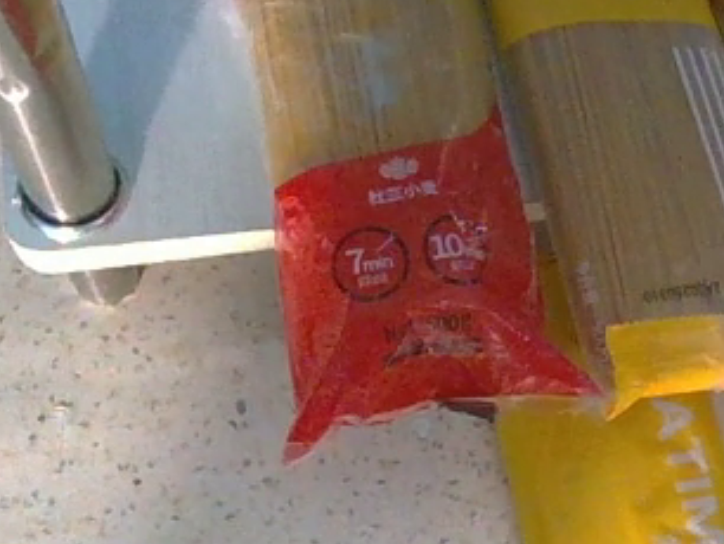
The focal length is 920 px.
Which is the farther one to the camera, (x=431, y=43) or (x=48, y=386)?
(x=48, y=386)

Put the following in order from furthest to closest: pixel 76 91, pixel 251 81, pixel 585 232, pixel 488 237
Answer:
pixel 251 81 > pixel 585 232 > pixel 488 237 > pixel 76 91

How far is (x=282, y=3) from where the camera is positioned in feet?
0.95

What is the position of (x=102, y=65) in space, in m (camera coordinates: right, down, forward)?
(-0.080, -0.065, 0.303)

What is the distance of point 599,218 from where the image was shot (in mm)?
277

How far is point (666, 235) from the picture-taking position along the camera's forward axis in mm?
275

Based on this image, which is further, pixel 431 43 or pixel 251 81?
pixel 251 81

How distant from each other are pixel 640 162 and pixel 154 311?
178 mm

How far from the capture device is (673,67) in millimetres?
299

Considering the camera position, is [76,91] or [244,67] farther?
[244,67]

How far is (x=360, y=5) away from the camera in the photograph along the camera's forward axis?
0.28 meters

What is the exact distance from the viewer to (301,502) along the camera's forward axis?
0.32 m

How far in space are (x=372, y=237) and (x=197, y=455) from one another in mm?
118

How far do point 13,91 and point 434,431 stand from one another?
0.18 metres

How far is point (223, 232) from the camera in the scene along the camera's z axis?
0.941ft

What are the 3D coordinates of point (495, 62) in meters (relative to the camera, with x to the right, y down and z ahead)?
(0.046, -0.071, 0.309)

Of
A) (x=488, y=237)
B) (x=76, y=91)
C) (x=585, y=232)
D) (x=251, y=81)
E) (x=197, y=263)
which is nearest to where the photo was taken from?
(x=76, y=91)

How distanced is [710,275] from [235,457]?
0.17 m

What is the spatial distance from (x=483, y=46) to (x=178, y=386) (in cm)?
15.7

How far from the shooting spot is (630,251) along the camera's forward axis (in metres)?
0.27

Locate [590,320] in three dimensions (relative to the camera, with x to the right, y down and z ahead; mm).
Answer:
(67, 14, 264)

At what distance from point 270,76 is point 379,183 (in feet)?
0.18

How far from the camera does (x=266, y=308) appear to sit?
0.35 meters
